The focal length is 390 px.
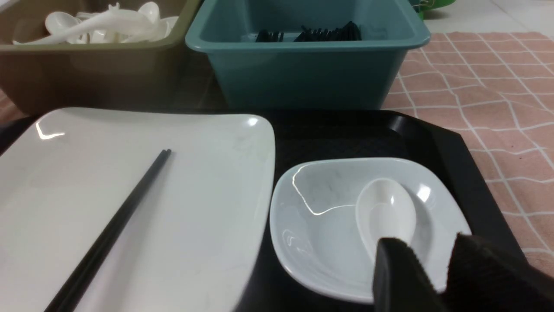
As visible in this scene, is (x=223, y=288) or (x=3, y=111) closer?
(x=223, y=288)

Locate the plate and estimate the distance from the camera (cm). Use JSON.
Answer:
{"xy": [194, 195], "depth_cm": 32.9}

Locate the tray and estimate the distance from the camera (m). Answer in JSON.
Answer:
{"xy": [346, 134], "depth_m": 0.399}

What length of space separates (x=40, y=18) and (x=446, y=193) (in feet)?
1.727

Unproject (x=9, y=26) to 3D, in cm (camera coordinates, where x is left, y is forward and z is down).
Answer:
(31.4, 44.7, -15.6)

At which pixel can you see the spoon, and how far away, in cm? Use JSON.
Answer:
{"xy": [385, 210], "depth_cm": 29.6}

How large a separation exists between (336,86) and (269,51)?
81 mm

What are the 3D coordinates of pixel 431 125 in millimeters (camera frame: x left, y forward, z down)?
(-136, 366, -35)

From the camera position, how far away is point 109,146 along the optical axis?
1.238 feet

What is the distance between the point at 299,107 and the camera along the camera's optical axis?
42.6 centimetres

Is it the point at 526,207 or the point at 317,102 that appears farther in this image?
the point at 317,102

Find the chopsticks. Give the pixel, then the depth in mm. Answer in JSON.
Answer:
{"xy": [116, 225], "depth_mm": 308}

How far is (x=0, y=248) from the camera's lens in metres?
0.291

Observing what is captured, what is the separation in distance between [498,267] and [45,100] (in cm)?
46.8

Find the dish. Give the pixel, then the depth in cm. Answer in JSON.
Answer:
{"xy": [320, 207], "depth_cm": 31.1}

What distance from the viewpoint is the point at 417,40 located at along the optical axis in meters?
0.355

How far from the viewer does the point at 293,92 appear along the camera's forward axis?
40.8 centimetres

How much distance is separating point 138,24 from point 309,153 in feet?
0.979

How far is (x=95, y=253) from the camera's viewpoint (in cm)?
28.8

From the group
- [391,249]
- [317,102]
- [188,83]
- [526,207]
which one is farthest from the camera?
[188,83]

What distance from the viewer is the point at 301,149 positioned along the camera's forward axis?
38.2 centimetres

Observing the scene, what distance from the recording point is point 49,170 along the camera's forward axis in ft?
1.154
